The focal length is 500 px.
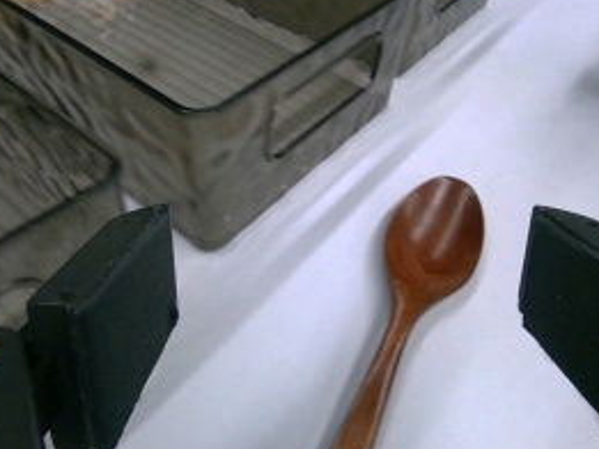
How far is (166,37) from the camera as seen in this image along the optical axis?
32.1cm

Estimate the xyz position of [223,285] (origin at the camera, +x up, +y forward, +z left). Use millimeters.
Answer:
(-25, 210, 32)

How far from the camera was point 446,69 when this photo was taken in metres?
0.325

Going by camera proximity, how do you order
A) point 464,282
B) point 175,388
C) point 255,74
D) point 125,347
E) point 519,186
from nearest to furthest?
point 125,347 < point 175,388 < point 464,282 < point 519,186 < point 255,74

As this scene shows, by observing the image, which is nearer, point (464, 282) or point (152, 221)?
point (152, 221)

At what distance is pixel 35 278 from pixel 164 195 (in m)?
0.079

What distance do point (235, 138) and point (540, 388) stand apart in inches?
5.88

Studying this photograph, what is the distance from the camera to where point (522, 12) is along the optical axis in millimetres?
382

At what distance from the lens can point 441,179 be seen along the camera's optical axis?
9.08 inches

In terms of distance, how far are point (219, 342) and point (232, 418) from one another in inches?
1.15

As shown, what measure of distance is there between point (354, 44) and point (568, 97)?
181 millimetres

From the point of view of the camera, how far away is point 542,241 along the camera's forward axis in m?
0.087

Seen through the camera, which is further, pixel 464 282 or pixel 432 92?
pixel 432 92

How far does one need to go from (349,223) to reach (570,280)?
15.7 cm

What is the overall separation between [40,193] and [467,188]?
18.9cm

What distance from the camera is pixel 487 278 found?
0.222 meters

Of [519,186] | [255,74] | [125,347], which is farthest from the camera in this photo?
[255,74]

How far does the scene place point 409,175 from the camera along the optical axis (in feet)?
0.851

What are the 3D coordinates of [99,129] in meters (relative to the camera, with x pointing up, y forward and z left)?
(0.040, 0.209, 0.084)

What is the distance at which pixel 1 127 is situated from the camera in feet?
0.638

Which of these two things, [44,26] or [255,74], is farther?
[255,74]

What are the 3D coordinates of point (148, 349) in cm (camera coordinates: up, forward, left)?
(-2.1, 8.4, 2.5)

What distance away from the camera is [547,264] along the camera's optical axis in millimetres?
86
